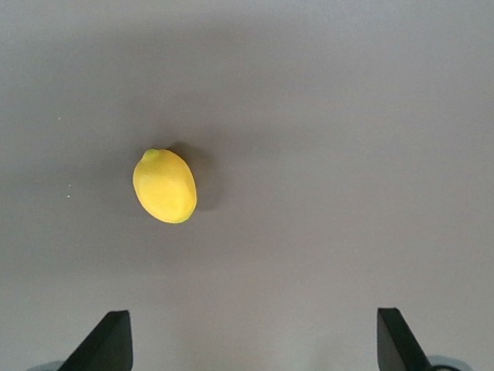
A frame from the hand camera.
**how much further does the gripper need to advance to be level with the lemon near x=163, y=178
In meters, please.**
0.288

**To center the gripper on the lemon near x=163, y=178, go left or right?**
left

